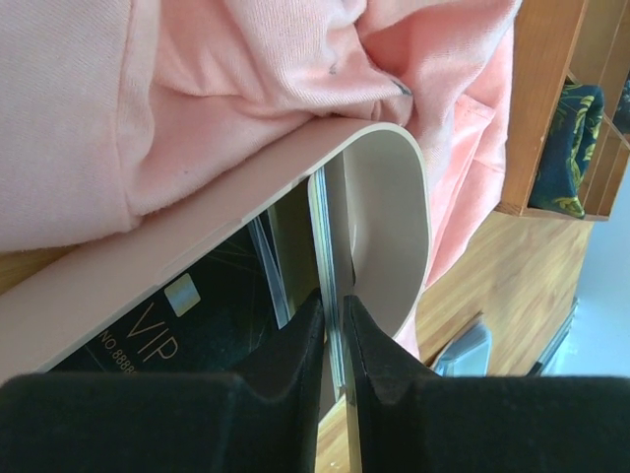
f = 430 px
Q: If I'm looking through this camera, how far away is the spot at pixel (16, 328)?
A: 9.7 centimetres.
Q: Distance of the spot at pixel (348, 299) from the lens?
A: 12.9 centimetres.
Q: How far into the scene is the spot at pixel (132, 316), counting from the camera?
A: 11.1 centimetres.
